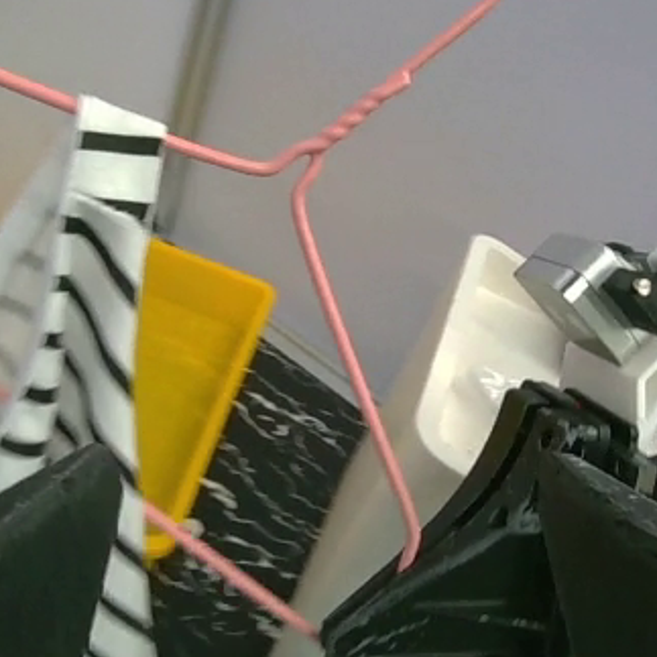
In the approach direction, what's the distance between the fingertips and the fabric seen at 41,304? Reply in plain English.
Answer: Along the gripper's pointing direction, the fabric seen at 41,304 lies ahead of the fingertips by 9.9 centimeters.
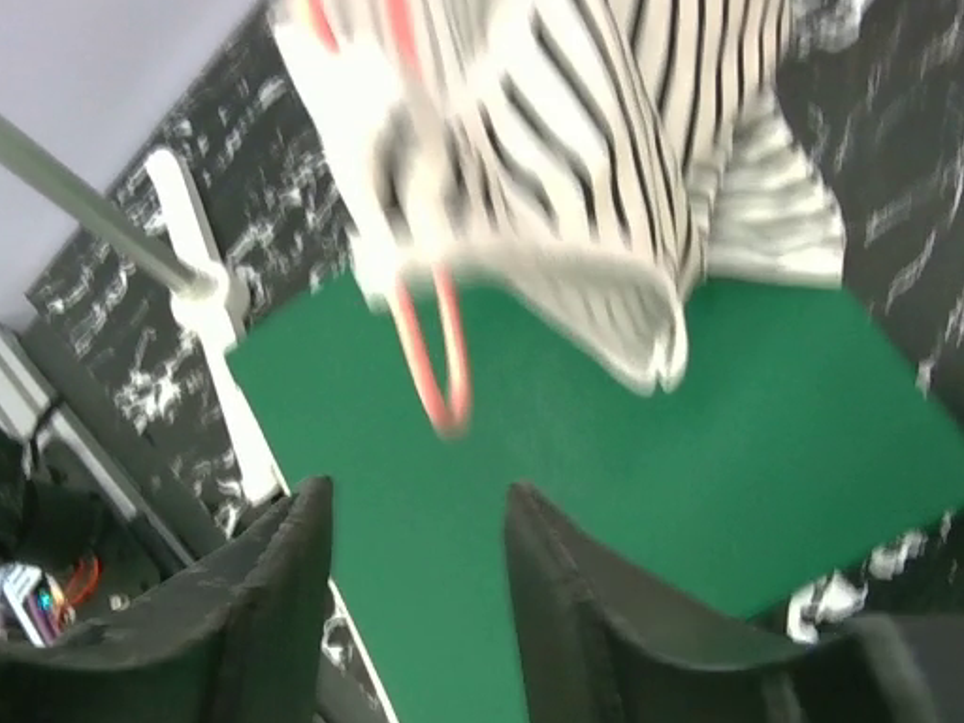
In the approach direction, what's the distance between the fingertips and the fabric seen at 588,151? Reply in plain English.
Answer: Along the gripper's pointing direction, the fabric seen at 588,151 lies ahead of the fingertips by 10.2 centimeters.
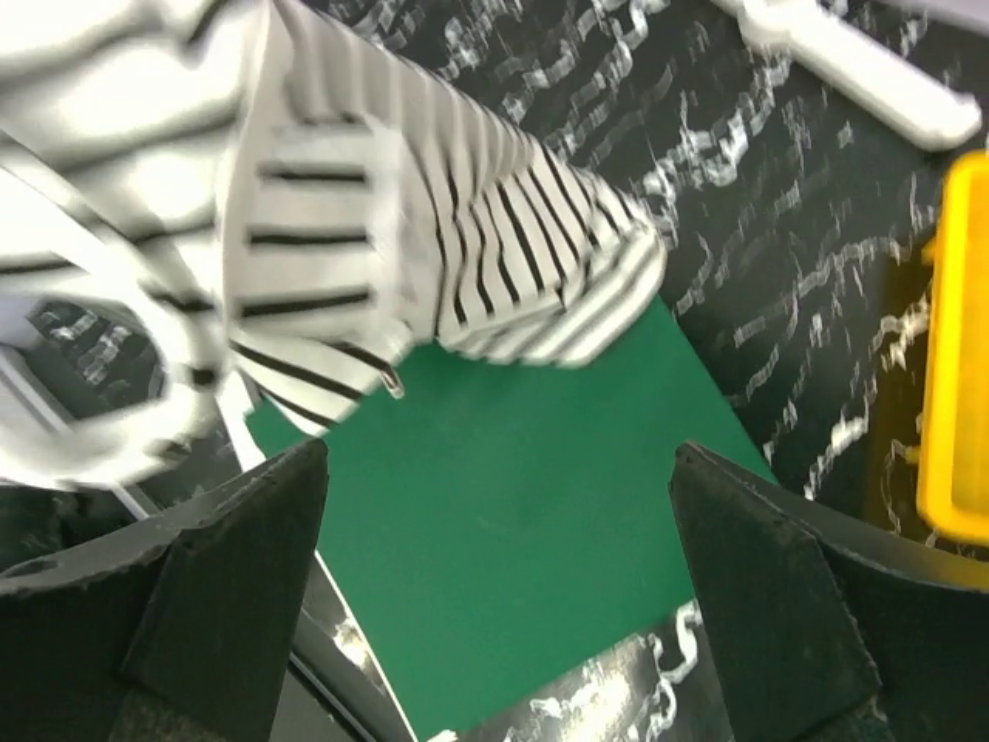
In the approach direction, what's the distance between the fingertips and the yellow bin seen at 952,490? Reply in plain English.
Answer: Along the gripper's pointing direction, the yellow bin seen at 952,490 lies ahead of the fingertips by 10.4 centimeters.
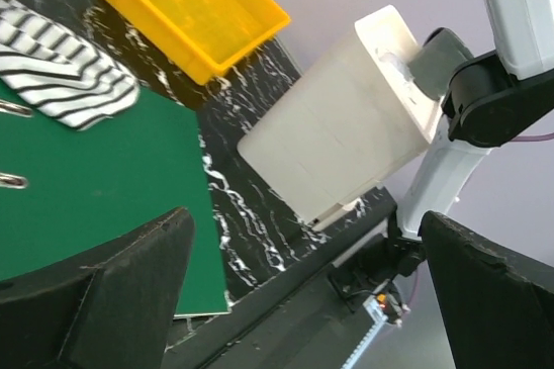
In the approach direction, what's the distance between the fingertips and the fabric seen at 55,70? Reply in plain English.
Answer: Along the gripper's pointing direction, the fabric seen at 55,70 lies ahead of the fingertips by 24.6 centimeters.
